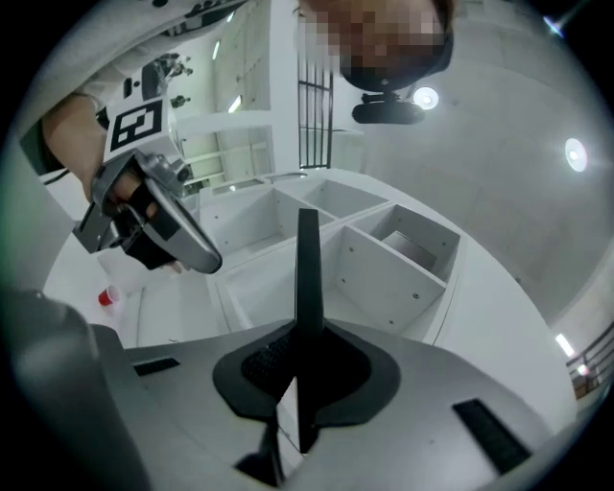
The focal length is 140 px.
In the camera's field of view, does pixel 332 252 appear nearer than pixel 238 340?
No

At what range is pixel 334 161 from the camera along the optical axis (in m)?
3.357

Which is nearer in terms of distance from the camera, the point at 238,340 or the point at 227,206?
the point at 238,340

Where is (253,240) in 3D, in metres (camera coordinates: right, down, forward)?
(-0.301, -0.034, 0.737)

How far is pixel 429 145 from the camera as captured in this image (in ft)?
6.706

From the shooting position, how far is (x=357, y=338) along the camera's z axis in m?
0.074

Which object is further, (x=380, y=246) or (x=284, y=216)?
(x=284, y=216)

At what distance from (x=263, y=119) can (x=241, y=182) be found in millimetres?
2132

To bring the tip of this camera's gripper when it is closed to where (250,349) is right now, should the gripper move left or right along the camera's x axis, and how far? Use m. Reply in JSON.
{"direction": "left", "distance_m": 0.022}

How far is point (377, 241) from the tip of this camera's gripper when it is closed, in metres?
0.282

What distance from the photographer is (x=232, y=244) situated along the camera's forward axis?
2.202 feet

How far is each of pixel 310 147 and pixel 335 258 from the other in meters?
3.313

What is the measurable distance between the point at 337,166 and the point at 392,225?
3.527m

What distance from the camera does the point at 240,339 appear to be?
0.220 ft

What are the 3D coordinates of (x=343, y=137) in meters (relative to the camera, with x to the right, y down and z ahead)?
(0.842, -2.754, 3.103)

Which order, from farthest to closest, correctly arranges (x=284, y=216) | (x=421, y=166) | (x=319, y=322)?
1. (x=421, y=166)
2. (x=284, y=216)
3. (x=319, y=322)

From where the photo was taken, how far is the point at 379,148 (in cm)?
290.6

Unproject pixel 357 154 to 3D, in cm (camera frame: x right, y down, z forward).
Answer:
(127.4, -250.4, 346.2)

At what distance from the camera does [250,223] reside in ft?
2.241

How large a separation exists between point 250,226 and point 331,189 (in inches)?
19.75

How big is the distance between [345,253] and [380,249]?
11.5 centimetres

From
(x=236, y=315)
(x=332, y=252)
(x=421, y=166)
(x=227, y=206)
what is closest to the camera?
(x=236, y=315)

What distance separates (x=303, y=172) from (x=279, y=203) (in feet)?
1.354

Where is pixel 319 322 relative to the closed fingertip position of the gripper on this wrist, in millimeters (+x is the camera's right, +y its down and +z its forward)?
(13, -1, -14)

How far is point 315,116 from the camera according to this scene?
2.479 meters

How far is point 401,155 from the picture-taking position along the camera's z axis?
259.8cm

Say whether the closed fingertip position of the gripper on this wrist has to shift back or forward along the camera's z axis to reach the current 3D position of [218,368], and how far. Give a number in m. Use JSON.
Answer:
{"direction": "back", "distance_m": 0.065}
